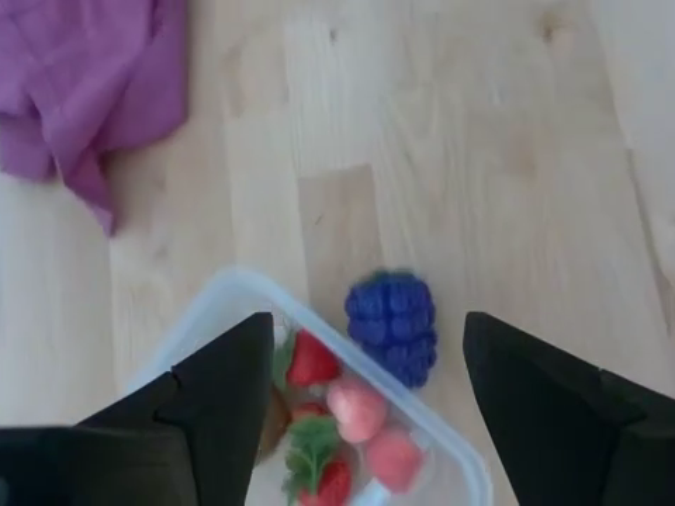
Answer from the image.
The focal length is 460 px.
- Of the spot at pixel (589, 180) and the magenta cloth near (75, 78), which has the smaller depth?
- the spot at pixel (589, 180)
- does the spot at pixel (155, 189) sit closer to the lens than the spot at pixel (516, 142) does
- no
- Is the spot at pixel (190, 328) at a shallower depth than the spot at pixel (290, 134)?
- yes
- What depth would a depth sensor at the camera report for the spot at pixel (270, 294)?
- 23.1 centimeters
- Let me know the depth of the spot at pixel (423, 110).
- 27.9 centimeters
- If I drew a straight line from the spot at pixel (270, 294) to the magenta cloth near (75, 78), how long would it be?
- 20.5 centimeters
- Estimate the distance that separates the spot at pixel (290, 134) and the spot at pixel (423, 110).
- 8.6 centimeters
